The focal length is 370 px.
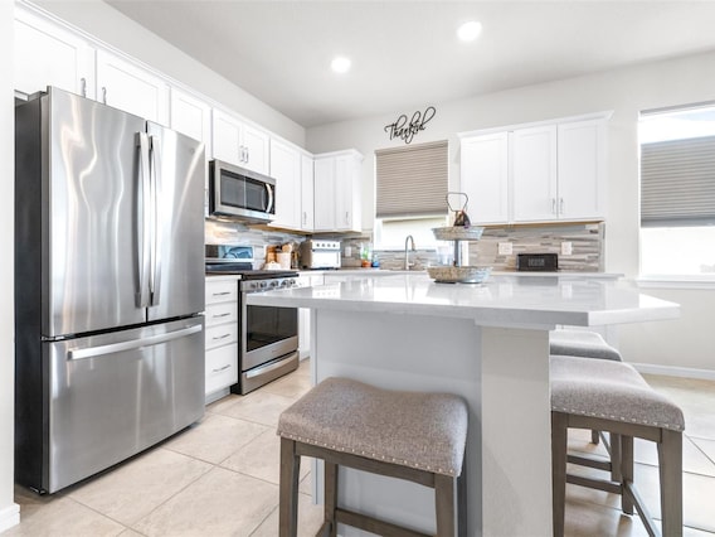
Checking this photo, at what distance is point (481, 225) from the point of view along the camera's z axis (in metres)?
3.83

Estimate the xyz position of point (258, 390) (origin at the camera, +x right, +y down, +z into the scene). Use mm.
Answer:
(-810, 991, 2952)

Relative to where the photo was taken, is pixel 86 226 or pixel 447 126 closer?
pixel 86 226

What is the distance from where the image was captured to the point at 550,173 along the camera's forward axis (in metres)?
3.52

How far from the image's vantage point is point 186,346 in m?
2.14

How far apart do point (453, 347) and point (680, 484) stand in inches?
26.9

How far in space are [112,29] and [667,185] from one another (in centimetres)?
475

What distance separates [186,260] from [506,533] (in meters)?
1.98

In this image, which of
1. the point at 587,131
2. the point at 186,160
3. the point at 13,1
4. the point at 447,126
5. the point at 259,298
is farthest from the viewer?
the point at 447,126

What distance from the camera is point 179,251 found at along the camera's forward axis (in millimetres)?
2096

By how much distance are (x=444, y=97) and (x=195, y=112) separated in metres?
2.62

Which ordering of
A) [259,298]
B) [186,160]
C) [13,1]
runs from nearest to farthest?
[259,298]
[13,1]
[186,160]

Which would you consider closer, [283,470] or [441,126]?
[283,470]

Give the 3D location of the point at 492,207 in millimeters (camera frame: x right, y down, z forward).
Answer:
(1351, -613, 3735)

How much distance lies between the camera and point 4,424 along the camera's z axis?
1.38m

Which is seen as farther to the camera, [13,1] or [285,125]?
[285,125]

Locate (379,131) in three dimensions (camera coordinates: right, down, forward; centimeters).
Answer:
(26, -167, 449)

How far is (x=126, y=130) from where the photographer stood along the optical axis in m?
1.80

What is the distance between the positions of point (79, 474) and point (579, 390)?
6.75ft

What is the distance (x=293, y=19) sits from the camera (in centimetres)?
268

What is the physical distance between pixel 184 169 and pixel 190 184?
0.09 metres

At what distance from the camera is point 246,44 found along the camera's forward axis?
2981 millimetres

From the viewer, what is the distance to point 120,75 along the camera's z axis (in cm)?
225
